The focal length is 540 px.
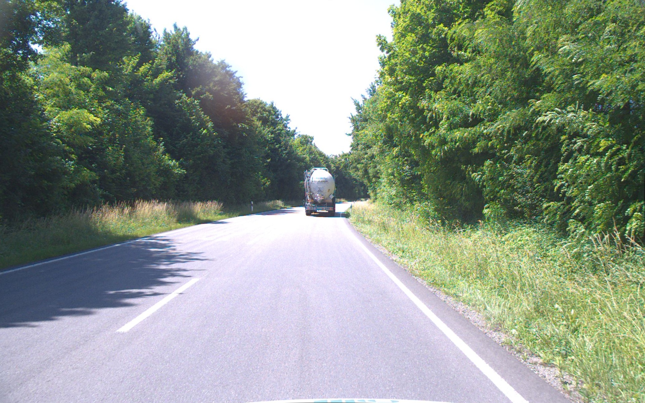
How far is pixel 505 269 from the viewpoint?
1152cm

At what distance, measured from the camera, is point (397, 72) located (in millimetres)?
21378

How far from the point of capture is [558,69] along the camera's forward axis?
35.3 feet

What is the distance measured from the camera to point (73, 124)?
24995 millimetres

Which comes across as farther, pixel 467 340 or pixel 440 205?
pixel 440 205

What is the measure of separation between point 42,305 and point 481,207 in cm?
1630

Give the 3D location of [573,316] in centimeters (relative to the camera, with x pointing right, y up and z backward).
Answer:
(323, -148, -715)

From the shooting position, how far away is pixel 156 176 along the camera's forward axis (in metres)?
33.7

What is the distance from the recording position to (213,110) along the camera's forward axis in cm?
5015

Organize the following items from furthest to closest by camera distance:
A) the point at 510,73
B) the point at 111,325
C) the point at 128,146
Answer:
the point at 128,146 > the point at 510,73 > the point at 111,325

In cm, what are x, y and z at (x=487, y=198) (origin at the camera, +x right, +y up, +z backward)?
(574, -3, -1946)

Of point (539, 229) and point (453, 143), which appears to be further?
point (453, 143)

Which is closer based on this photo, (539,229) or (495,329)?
(495,329)

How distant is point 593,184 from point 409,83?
11.3m

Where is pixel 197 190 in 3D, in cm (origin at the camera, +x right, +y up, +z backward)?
(-1102, 64, -4587)

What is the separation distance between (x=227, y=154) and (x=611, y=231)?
4729 centimetres

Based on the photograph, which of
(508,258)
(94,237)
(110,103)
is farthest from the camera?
(110,103)

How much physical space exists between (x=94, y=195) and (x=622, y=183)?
21.9 metres

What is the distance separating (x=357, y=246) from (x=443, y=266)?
6220 millimetres

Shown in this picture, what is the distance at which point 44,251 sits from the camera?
13.9m

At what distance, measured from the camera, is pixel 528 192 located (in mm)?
14849

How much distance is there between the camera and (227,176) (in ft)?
163

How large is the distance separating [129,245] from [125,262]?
14.0ft
